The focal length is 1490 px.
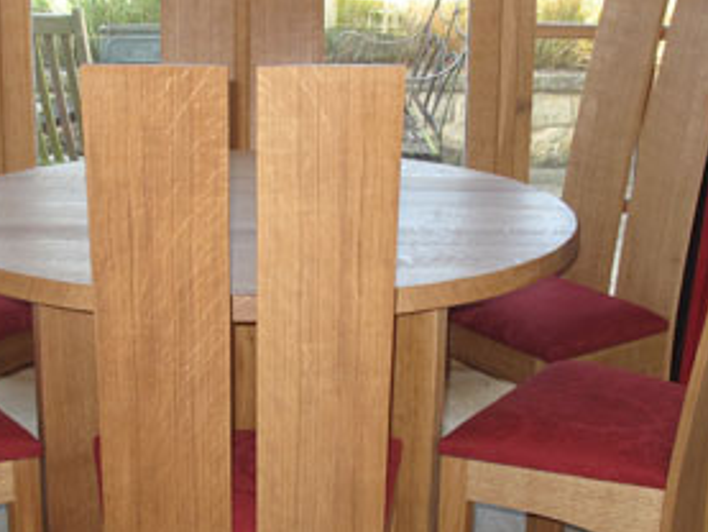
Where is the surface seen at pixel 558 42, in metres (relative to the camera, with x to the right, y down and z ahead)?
(0.56, -0.61, 4.13)

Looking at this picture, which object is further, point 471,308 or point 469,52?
point 469,52

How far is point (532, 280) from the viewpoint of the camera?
8.05ft

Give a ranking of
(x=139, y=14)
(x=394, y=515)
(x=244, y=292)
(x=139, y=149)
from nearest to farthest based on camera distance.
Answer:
1. (x=139, y=149)
2. (x=244, y=292)
3. (x=394, y=515)
4. (x=139, y=14)

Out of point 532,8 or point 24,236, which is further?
point 532,8

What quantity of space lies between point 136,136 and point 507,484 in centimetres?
101

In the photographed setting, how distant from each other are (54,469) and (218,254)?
854 millimetres

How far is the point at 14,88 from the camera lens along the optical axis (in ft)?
13.2

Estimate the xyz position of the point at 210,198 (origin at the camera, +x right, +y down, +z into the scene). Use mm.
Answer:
(-180, -85, 1868)

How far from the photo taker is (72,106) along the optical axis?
4163 mm

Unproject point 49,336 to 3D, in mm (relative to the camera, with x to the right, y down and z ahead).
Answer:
(-520, 120, 2524)

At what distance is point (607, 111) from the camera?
11.3 ft

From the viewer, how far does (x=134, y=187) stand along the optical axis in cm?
186

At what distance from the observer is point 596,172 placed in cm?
346

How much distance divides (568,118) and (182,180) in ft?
8.15

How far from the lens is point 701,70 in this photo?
3.16 m

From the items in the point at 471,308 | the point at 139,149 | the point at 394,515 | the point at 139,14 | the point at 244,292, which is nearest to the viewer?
the point at 139,149

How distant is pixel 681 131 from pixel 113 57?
65.6 inches

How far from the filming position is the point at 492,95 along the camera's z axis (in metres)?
4.16

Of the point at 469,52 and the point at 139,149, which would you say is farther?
the point at 469,52

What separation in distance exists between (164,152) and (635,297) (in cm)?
168

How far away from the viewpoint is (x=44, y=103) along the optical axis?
4.09m

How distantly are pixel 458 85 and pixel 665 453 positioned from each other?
1.89 metres
